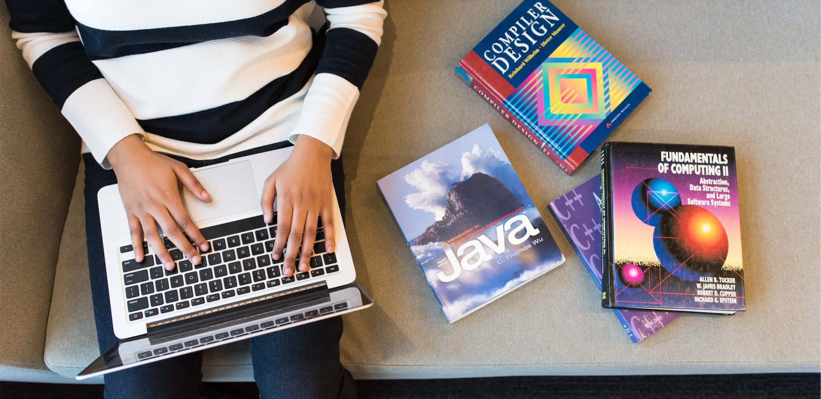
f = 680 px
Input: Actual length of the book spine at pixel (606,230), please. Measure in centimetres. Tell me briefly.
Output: Looks like 23.7 centimeters.
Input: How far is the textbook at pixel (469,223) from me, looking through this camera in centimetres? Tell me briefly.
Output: 100.6 centimeters, roughly.
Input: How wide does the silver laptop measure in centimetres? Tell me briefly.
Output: My estimate is 31.7 centimeters.
